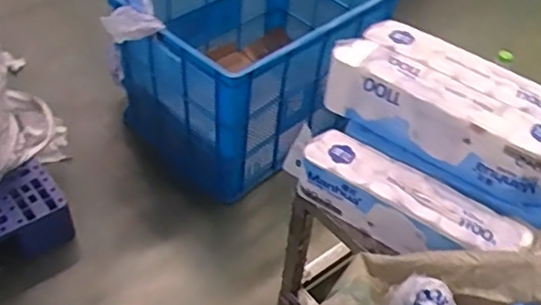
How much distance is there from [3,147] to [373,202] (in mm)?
1026

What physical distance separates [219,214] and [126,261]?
1.029ft

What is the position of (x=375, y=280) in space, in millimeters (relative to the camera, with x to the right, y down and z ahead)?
(181, 221, 992)

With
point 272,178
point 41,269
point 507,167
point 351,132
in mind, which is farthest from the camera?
point 272,178

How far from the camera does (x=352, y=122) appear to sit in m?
1.240

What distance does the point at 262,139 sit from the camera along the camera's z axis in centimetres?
179.6

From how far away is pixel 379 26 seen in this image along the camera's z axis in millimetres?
1276

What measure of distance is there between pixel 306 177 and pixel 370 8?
878 millimetres

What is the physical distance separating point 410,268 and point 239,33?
1529 mm

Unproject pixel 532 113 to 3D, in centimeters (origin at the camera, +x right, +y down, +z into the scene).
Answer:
(50.2, -7.3, 112.4)

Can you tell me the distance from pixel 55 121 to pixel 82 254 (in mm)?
495

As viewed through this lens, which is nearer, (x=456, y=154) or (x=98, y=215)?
(x=456, y=154)

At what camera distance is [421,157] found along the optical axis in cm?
120.1

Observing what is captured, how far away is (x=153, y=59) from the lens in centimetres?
176.8

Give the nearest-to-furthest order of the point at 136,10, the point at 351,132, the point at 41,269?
the point at 351,132
the point at 41,269
the point at 136,10

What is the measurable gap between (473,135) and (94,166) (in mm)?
1252

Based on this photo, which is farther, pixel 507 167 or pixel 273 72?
pixel 273 72

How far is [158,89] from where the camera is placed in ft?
5.934

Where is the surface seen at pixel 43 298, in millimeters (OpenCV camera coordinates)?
(-587, 377, 1503)

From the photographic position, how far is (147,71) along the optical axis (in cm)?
181.0

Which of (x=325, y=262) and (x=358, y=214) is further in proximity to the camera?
(x=325, y=262)

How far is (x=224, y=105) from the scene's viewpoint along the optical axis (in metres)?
1.670

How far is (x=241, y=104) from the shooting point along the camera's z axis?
166.9 centimetres
